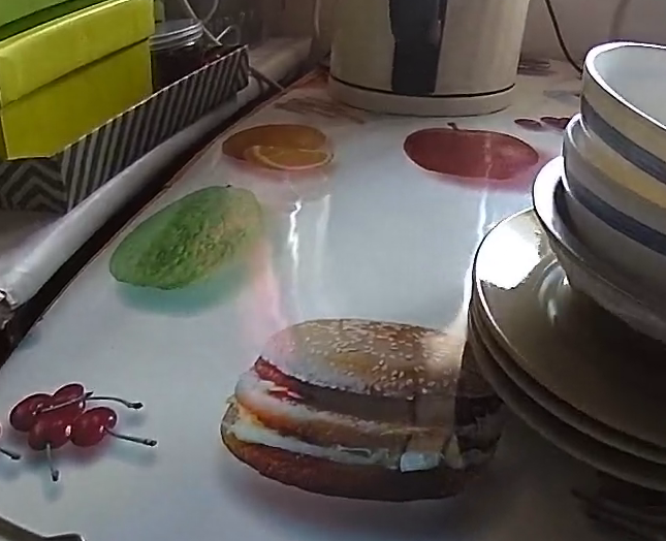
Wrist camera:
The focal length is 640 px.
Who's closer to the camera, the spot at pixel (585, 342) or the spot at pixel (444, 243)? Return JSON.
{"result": "spot at pixel (585, 342)"}
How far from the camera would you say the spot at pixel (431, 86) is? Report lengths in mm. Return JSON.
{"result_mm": 433}
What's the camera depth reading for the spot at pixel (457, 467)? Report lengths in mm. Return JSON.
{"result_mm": 188}
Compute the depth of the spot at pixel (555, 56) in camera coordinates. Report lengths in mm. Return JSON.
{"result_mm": 615}
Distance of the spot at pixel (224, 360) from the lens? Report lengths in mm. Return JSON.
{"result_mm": 237}
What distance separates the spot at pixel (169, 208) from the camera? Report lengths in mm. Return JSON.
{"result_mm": 338}
